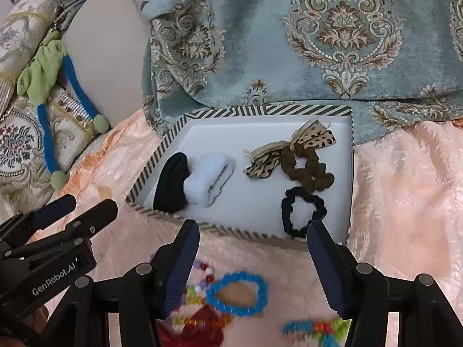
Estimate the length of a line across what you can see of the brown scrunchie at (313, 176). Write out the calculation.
Physical size ~ 4.7 cm
Opposite edges: (290, 179), (318, 158)
Size in pixels = sqrt((318 - 290)**2 + (179 - 158)**2) = 35 px
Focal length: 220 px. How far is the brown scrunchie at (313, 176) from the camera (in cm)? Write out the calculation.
Depth = focal length * physical size / size in pixels = 220 * 4.7 / 35 = 29.5 cm
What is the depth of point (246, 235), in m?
0.239
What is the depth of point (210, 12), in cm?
38.1
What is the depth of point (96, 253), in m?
0.276
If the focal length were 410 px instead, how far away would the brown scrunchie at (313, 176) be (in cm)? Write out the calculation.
Depth = focal length * physical size / size in pixels = 410 * 4.7 / 35 = 55.1 cm
